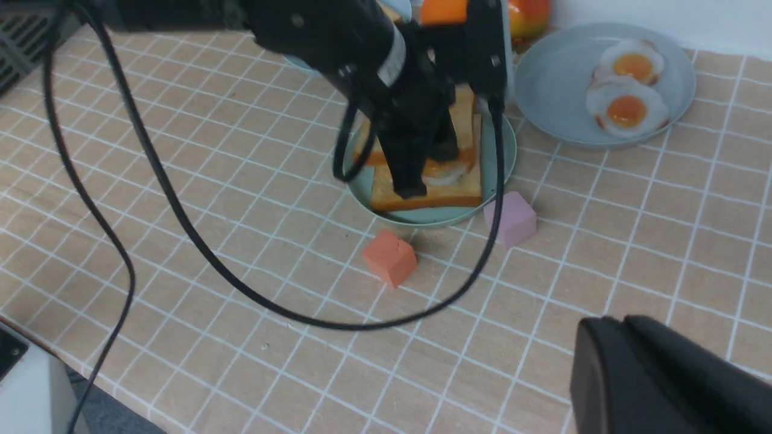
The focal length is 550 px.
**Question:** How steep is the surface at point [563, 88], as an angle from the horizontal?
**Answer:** 1°

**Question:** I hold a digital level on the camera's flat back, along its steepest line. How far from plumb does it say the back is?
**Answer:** 54°

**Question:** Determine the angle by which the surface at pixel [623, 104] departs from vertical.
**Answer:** 82°

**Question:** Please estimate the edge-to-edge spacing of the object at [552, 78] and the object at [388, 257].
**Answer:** 20.1 centimetres

